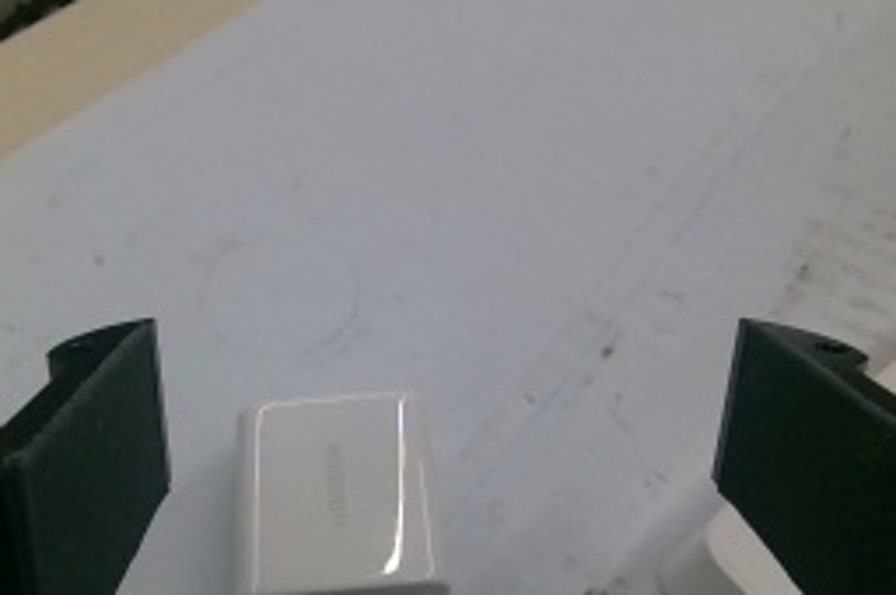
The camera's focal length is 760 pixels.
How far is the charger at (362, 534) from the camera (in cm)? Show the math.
Real size: about 4.3 cm
Endpoints: (238, 545), (433, 529)
Apparent size = sqrt((433 - 238)^2 + (545 - 529)^2) = 196 px
Depth = focal length * real size / apparent size = 760 * 4.3 / 196 = 16.7 cm
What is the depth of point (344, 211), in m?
0.258
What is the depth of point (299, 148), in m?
0.275
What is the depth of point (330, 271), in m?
0.243
